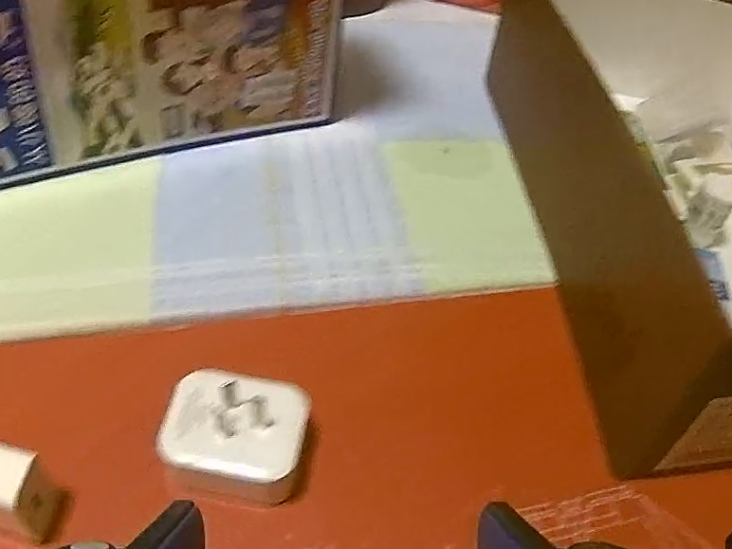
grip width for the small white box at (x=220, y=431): 6.1 cm.
